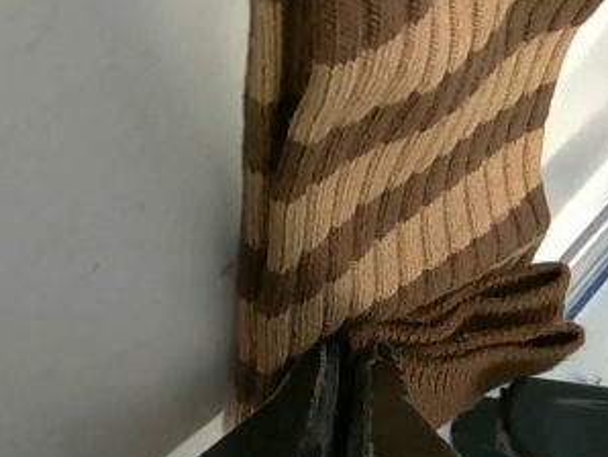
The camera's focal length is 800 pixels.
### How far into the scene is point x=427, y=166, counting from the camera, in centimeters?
12.8

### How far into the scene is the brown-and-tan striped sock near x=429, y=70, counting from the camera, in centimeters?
10.4

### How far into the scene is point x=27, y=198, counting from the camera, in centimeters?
7.9

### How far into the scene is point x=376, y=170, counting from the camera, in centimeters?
11.7

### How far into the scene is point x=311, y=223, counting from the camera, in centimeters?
11.2

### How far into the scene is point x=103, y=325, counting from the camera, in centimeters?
10.0

